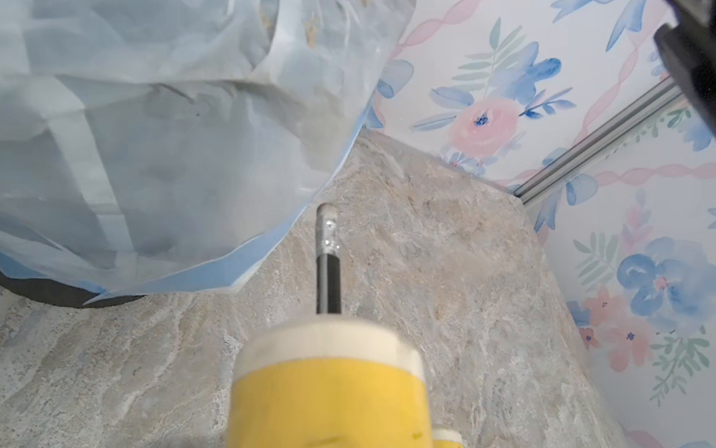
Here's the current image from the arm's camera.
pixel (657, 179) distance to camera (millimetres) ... 766
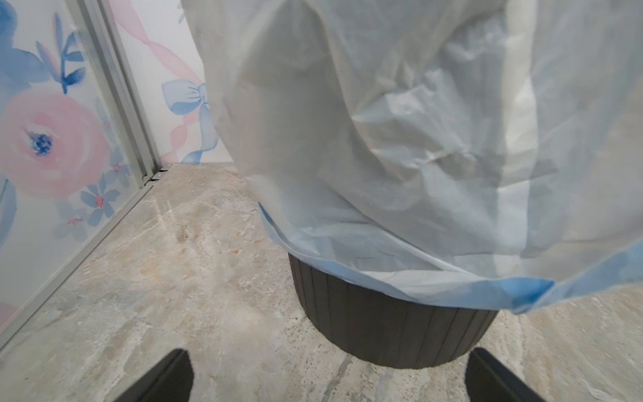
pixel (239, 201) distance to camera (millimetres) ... 394
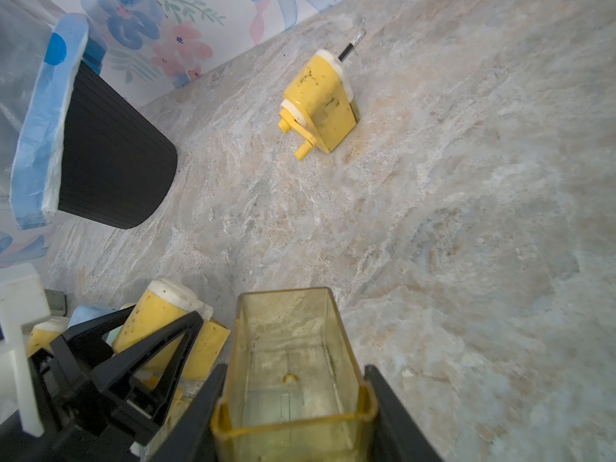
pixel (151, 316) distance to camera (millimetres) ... 215
